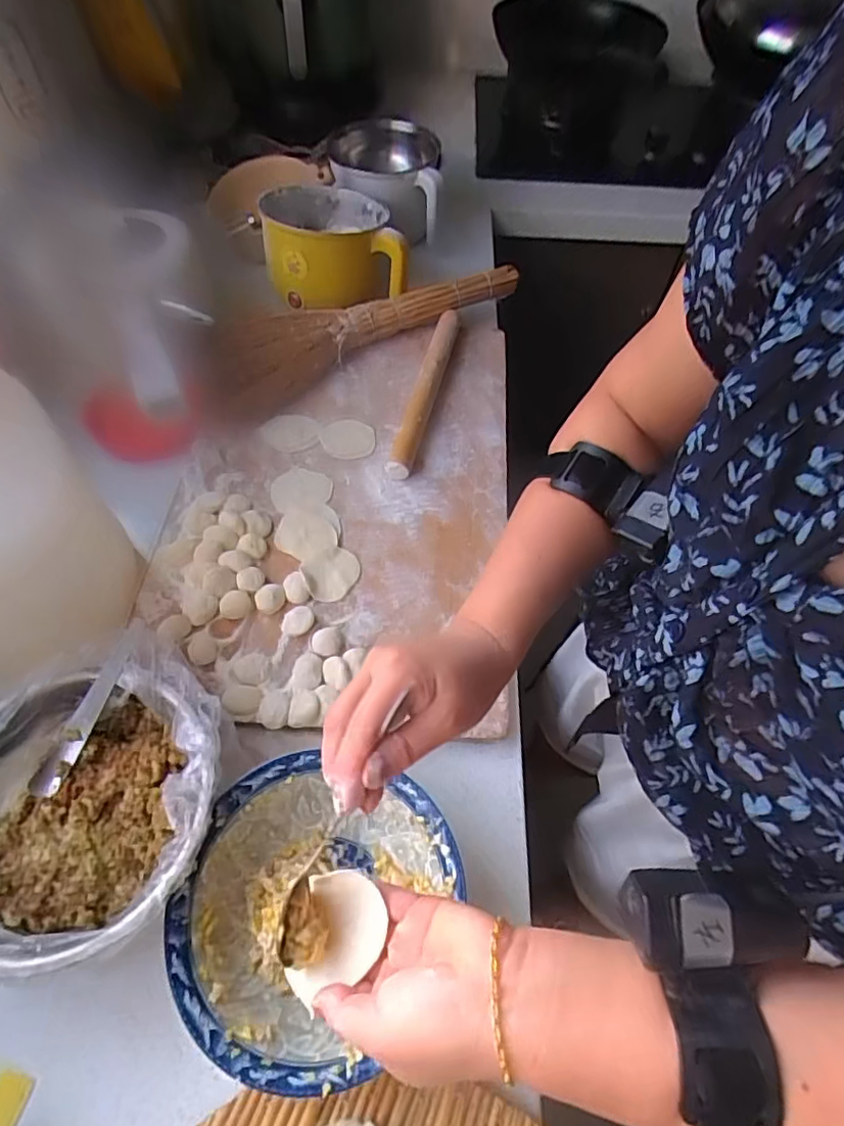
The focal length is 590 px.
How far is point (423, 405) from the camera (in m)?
0.722
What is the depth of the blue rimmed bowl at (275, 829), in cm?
42.7
